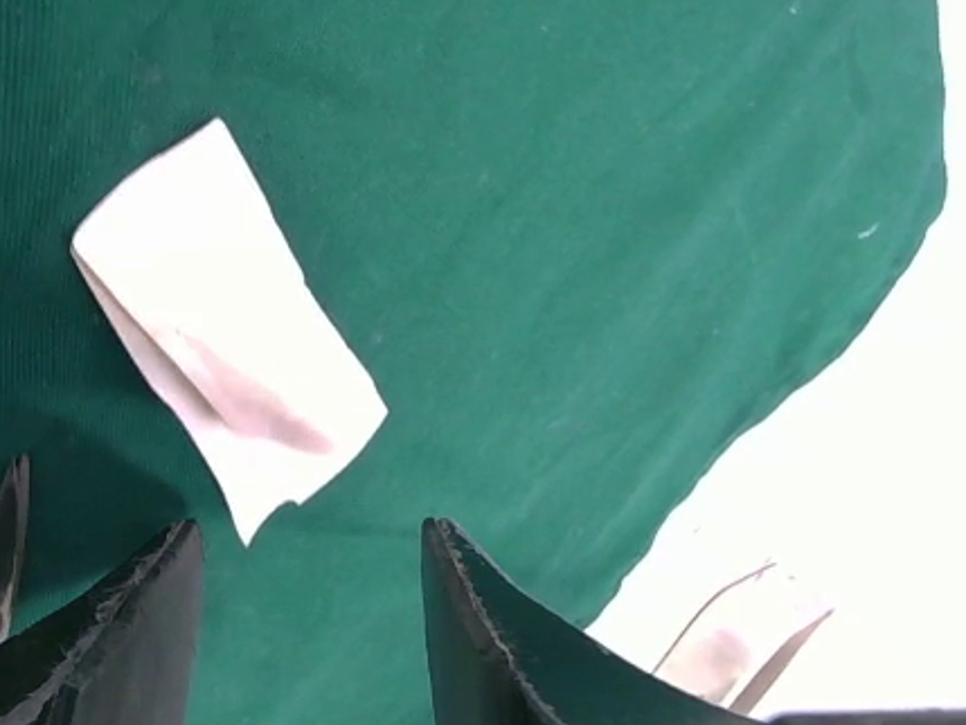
Aligning the TCP with the green cloth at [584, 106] requires a shift to the right.
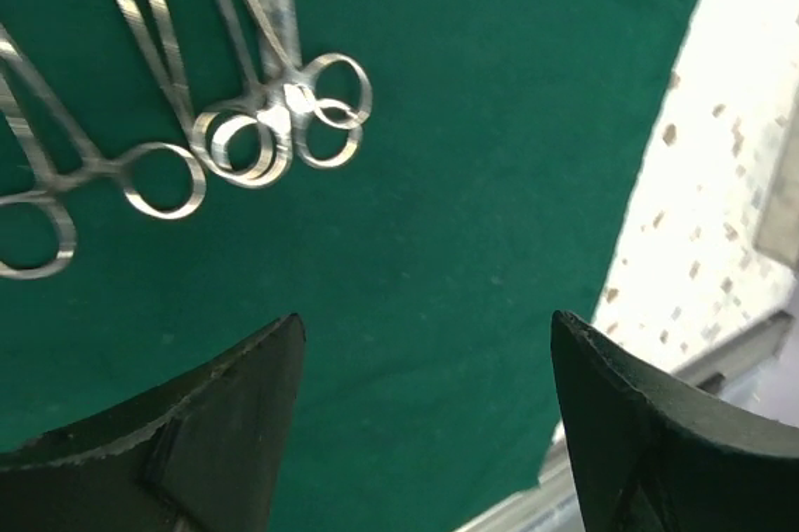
Aligning the TCP with the green cloth at [513, 20] requires a shift to the right.
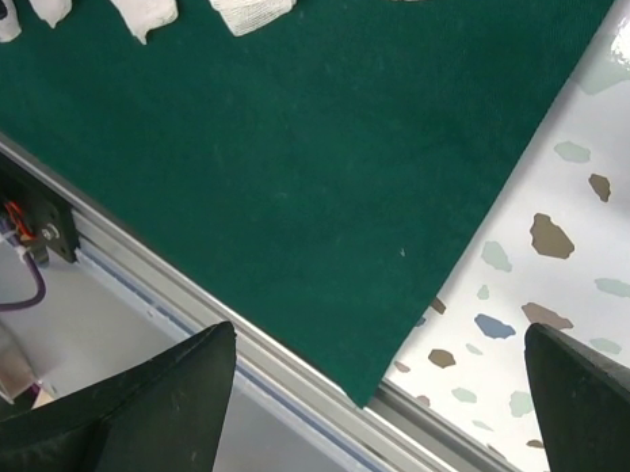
Aligning the TCP with the green cloth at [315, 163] requires a shift to the left.
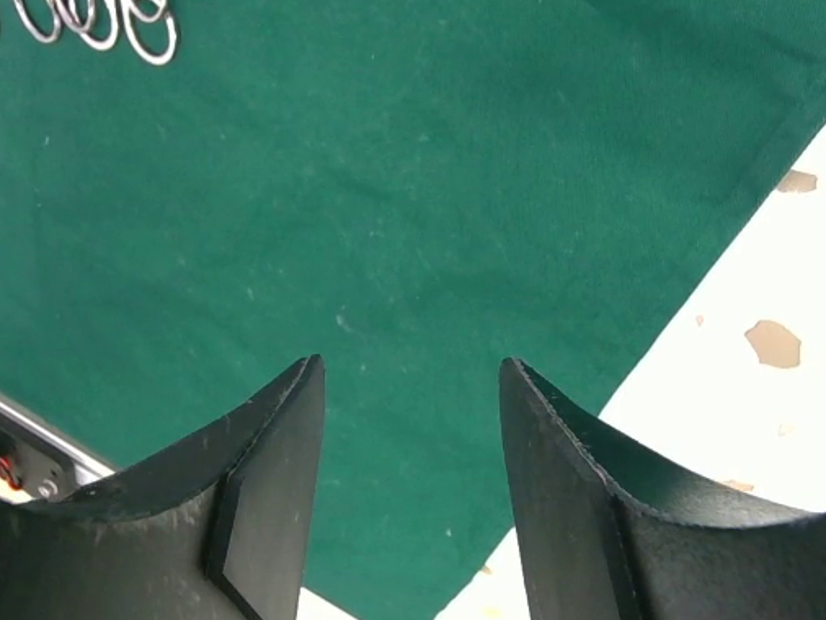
Aligning the TCP with the green cloth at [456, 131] requires a shift to the right.
